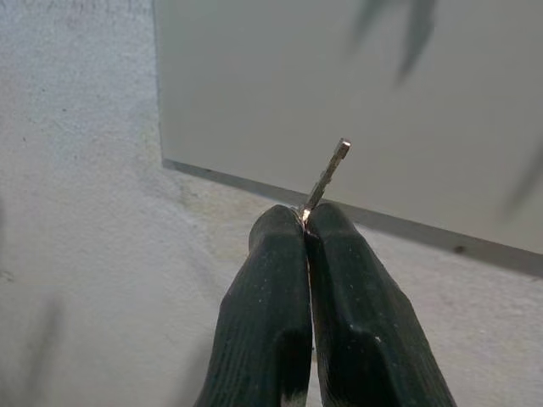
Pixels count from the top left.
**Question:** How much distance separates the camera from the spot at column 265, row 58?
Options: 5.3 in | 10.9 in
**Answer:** 5.3 in

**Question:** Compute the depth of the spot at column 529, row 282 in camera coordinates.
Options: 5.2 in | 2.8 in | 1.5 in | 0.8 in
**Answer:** 5.2 in

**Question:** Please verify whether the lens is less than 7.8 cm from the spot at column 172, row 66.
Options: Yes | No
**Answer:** No

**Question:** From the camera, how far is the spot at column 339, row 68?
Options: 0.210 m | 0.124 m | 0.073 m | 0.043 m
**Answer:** 0.124 m

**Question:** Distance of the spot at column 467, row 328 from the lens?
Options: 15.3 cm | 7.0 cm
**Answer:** 15.3 cm

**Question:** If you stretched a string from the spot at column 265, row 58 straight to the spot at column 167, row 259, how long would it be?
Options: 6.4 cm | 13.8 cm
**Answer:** 13.8 cm

